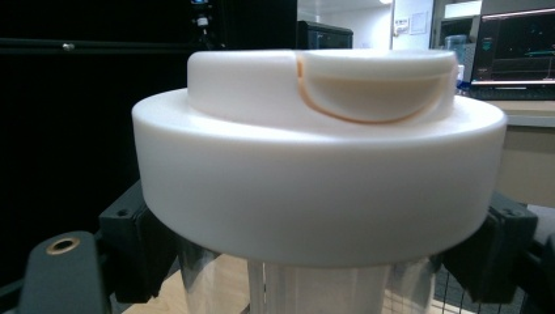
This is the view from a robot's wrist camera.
What distance is the spot at pixel (72, 41) from the camera at? (Unit: centimetres) Digits only.
Answer: 81.8
The spot at pixel (72, 41) to the spot at pixel (541, 83), how far? (Unit: centimetres) Digits only.
Answer: 194.4
the spot at pixel (134, 237) or the spot at pixel (541, 83) nearer to camera
Answer: spot at pixel (134, 237)
